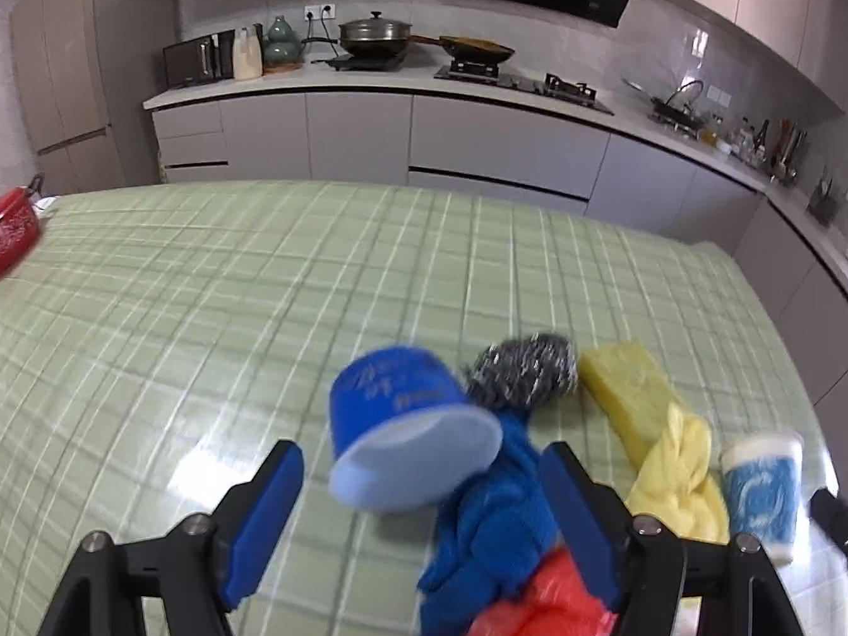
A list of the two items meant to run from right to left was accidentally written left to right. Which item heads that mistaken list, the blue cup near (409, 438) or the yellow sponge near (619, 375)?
The blue cup.
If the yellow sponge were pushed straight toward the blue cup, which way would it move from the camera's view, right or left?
Left.
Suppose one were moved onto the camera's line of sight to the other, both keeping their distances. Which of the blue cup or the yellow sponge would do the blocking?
The blue cup.
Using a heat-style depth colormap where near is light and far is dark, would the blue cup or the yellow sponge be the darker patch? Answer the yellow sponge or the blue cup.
The yellow sponge.
